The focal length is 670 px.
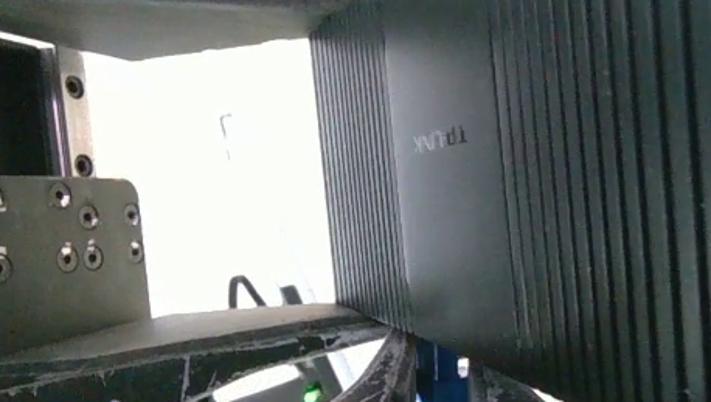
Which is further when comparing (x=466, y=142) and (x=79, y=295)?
(x=79, y=295)

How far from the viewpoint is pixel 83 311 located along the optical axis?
168 millimetres

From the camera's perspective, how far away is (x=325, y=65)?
158 mm

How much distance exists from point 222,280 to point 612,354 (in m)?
0.72

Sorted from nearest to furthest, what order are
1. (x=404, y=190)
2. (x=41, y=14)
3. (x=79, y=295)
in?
(x=404, y=190) → (x=41, y=14) → (x=79, y=295)

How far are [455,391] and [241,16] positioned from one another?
90 mm

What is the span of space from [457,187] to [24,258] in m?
0.10

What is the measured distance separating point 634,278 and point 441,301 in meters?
0.05

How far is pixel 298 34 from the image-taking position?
0.547 ft

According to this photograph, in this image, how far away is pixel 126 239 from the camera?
0.18 metres

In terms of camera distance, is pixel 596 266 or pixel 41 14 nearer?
pixel 596 266

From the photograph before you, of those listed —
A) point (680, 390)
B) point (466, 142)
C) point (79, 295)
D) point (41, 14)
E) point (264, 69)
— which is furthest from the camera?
point (264, 69)

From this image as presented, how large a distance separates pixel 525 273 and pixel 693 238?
3.2 centimetres

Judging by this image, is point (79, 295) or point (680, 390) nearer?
point (680, 390)

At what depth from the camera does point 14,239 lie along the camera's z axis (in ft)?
0.51

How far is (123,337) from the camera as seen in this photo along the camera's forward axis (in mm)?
154

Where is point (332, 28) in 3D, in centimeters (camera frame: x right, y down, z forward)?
(-0.4, -3.7, 15.1)

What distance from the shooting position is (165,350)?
0.451 ft

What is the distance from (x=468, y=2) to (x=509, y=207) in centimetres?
2.9

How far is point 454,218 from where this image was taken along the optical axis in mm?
106

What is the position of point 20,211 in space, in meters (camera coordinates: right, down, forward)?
(-0.071, 0.003, 0.158)

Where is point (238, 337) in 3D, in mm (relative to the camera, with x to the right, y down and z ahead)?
(-24, 28, 143)

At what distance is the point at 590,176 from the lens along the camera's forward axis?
0.238 feet
